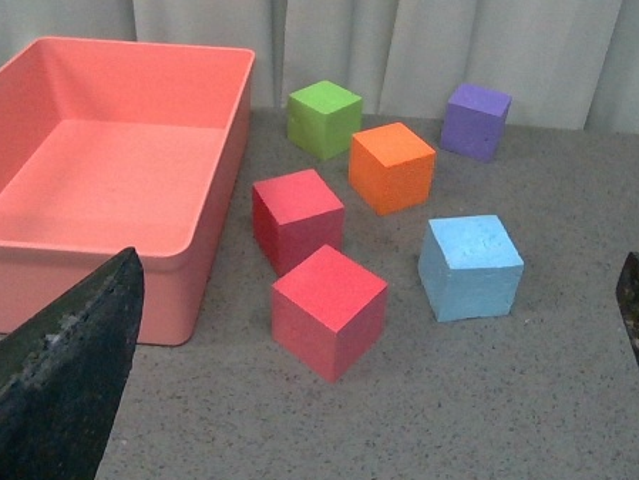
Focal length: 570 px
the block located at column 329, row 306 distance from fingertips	29.2 cm
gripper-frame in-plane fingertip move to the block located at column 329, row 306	left by 0.6 cm and down by 20.7 cm
